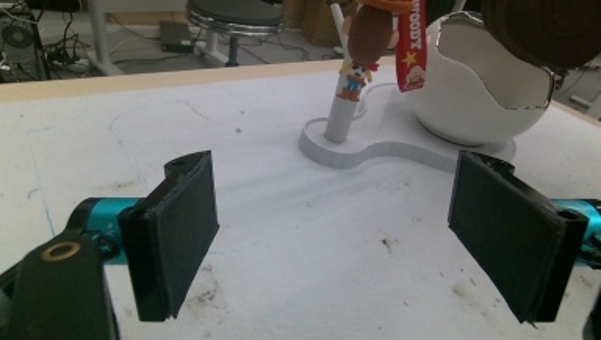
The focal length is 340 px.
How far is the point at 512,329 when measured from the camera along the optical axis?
191 mm

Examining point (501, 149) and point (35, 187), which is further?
point (501, 149)

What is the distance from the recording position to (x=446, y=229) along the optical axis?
0.249 meters

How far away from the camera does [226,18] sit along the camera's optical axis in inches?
38.93

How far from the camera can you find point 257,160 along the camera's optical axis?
0.888 ft

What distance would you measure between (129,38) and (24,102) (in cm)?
202.6

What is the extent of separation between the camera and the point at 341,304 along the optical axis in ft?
0.603

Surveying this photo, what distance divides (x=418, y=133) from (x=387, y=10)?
0.510ft

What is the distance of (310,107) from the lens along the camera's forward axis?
361mm

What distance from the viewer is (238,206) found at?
0.227m

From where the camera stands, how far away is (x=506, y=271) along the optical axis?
0.261 ft

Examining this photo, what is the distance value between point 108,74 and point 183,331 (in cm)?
163.2

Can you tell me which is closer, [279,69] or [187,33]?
[279,69]

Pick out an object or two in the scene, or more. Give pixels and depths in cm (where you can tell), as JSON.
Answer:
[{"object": "bowl", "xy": [479, 99], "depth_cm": 27.8}, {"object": "pouch", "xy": [559, 19]}, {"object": "cowboy figure keychain", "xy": [367, 35], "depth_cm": 21.0}]

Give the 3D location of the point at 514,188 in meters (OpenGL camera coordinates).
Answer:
(0.050, -0.004, -0.078)

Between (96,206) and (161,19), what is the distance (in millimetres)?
2472

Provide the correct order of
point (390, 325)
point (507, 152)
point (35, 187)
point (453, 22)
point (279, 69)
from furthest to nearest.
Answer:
point (279, 69) → point (507, 152) → point (453, 22) → point (35, 187) → point (390, 325)

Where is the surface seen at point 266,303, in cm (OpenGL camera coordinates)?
(-1.7, -6.9, -17.6)
